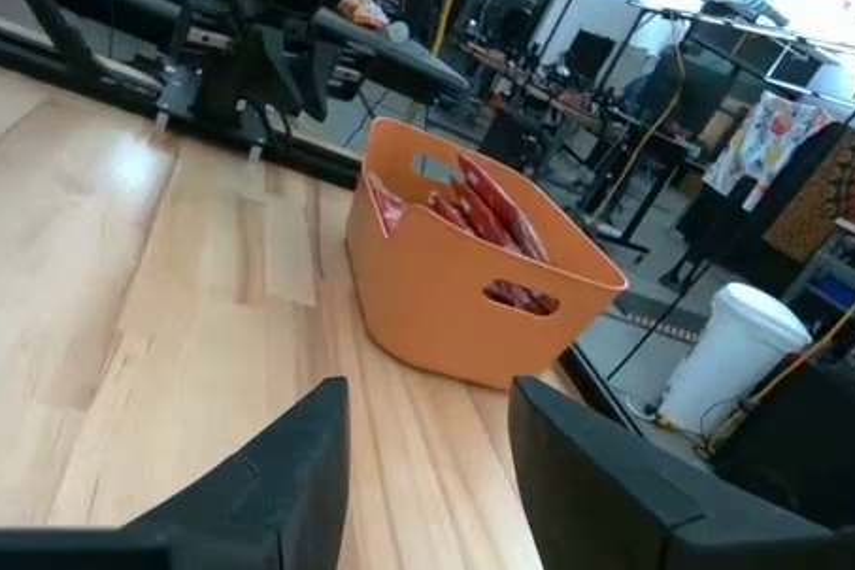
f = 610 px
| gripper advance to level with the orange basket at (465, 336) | 30.9 centimetres |
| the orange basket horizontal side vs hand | right |
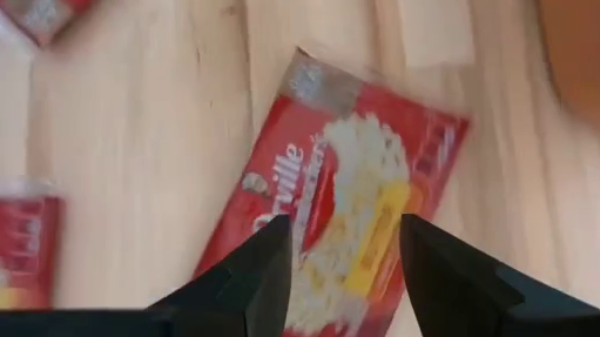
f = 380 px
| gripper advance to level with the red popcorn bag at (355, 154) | 9.8 centimetres |
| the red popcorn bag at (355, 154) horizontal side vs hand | right |
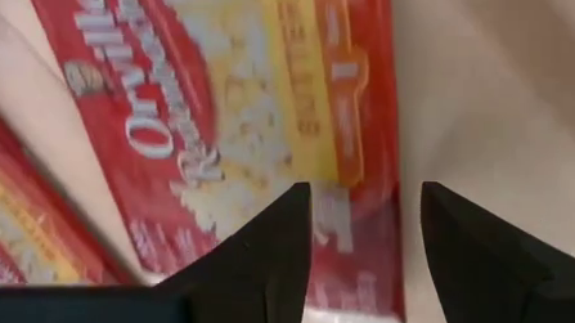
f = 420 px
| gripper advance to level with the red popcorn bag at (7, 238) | 6.3 centimetres |
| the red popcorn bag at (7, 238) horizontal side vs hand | left |
